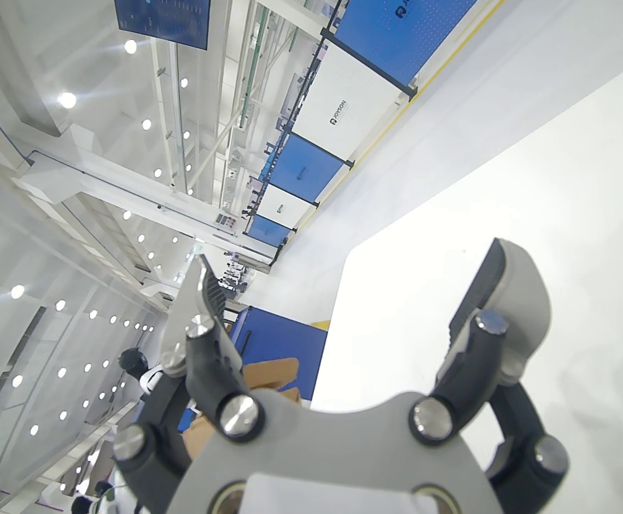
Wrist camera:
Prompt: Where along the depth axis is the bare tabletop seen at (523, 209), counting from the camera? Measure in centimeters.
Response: 38 centimeters

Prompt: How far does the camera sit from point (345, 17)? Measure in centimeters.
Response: 244 centimeters

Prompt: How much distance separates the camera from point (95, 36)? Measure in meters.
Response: 3.01 meters

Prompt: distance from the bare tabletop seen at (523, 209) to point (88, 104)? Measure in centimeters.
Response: 501 centimeters

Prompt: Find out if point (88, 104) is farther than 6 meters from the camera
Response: no

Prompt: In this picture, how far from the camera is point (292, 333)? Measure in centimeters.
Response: 167 centimeters

